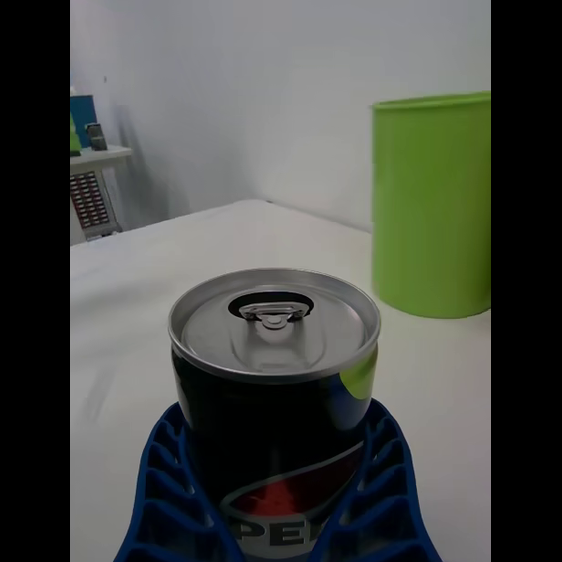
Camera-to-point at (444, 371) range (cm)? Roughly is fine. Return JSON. {"value_cm": 33}
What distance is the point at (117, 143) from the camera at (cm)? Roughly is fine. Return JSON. {"value_cm": 213}
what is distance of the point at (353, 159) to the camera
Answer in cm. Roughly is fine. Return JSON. {"value_cm": 64}
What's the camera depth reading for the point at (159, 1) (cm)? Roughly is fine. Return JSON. {"value_cm": 106}
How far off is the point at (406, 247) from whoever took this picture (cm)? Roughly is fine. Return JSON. {"value_cm": 39}
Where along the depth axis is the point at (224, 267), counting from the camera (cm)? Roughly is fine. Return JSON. {"value_cm": 58}
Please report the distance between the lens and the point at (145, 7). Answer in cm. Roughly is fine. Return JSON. {"value_cm": 116}
